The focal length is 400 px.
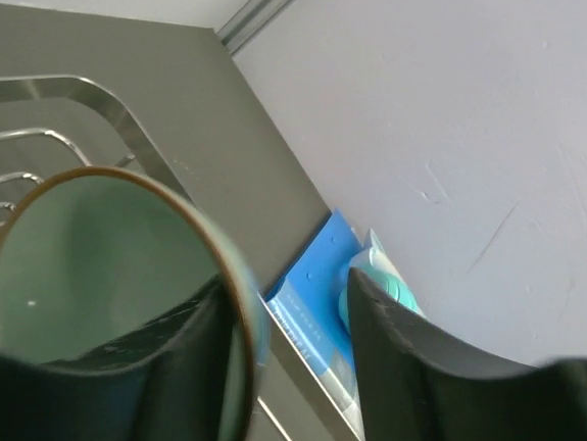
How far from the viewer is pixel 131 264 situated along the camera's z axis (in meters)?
0.149

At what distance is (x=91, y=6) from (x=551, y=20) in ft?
1.535

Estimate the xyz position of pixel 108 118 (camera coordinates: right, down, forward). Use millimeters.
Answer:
(-83, -46, 181)

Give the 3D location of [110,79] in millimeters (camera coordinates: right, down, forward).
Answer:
(-156, -121, 343)

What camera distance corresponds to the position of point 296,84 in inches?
21.85

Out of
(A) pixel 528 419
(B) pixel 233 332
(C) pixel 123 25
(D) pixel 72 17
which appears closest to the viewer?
(A) pixel 528 419

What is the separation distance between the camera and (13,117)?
0.851ft

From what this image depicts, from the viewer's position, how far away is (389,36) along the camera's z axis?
0.491 metres

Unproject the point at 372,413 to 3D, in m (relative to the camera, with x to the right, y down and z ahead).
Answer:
(0.020, 0.049, 0.101)

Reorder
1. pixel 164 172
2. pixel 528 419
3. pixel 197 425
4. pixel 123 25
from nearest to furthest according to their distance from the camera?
pixel 528 419 → pixel 197 425 → pixel 164 172 → pixel 123 25

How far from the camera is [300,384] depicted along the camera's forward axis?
0.665ft

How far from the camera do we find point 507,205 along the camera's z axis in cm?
50.6

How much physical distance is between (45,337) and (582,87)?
0.539 meters

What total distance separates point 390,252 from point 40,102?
46.2 centimetres

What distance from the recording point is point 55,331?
14.1 cm

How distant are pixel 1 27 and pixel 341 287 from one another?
382mm

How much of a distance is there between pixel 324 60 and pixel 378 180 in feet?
0.580

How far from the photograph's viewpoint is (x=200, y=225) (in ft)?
0.444

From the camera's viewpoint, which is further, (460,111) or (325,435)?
(460,111)

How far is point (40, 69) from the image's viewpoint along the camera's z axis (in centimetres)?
29.2

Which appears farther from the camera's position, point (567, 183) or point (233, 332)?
point (567, 183)

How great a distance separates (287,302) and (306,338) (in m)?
0.037

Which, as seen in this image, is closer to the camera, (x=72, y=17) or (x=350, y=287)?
(x=350, y=287)
